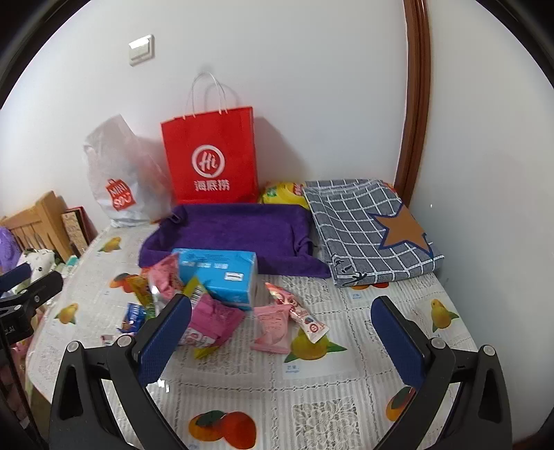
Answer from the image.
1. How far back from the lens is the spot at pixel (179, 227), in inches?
19.7 in.
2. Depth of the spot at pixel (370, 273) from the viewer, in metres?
0.342 m.
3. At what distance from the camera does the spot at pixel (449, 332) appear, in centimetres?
25.2 cm.
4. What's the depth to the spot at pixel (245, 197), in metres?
0.535 m.
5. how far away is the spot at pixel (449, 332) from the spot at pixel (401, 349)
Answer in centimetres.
32.3 cm.
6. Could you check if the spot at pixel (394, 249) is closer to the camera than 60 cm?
Yes.
